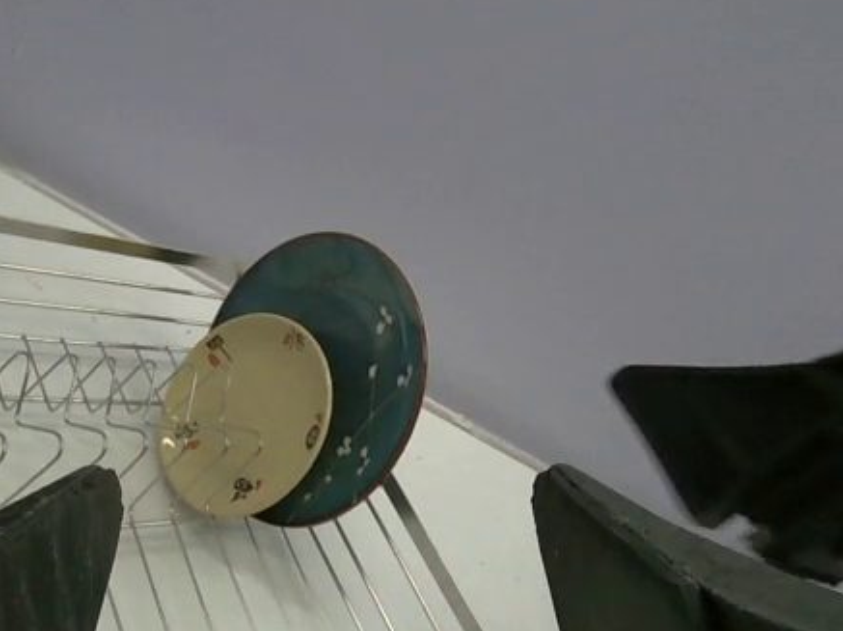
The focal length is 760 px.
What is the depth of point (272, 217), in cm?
76.9
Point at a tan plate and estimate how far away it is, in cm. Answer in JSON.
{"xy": [249, 396], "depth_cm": 55.0}
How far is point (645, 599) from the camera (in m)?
0.10
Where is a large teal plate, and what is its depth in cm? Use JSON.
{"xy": [332, 282], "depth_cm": 53.2}
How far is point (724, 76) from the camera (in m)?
0.65
